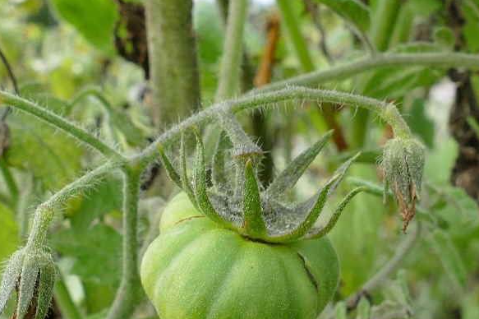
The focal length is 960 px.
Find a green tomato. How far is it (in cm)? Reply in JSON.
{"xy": [234, 286], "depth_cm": 19.0}
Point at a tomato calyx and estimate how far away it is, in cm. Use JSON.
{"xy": [255, 198], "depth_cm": 18.7}
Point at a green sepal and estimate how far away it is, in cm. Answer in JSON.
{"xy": [202, 185], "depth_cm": 18.8}
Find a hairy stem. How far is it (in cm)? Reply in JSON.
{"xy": [61, 125], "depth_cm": 20.6}
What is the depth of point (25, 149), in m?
0.26
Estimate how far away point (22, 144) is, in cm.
25.5
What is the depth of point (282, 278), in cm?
19.1
